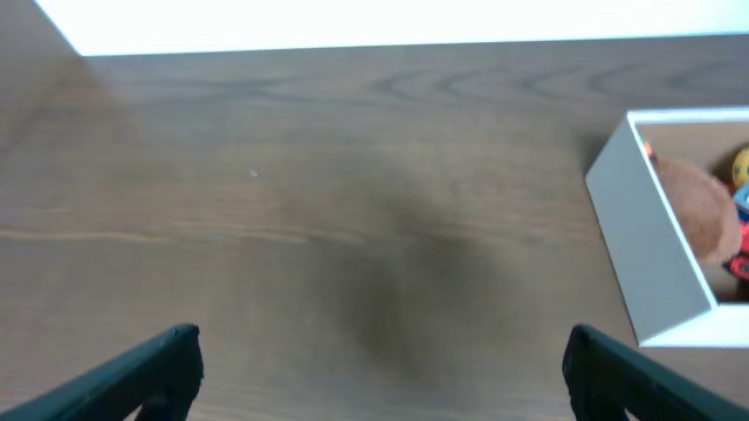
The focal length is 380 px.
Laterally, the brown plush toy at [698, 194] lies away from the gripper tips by 25.8 centimetres right.
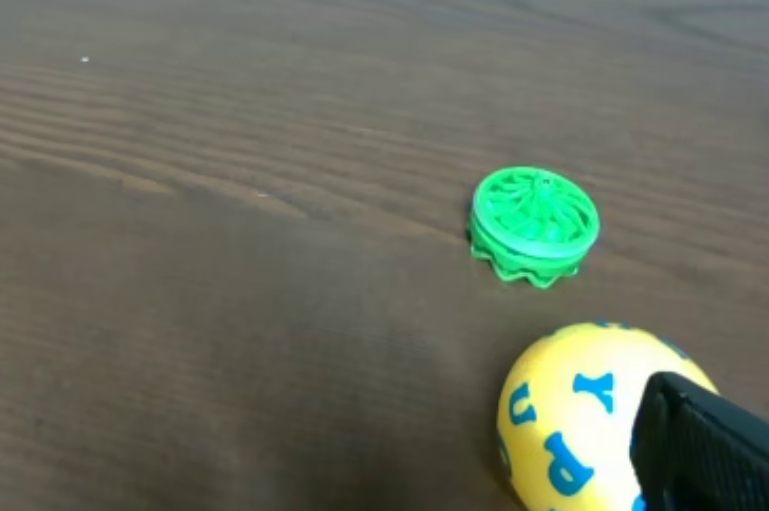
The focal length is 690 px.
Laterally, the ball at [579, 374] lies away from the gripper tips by 7.8 centimetres right.
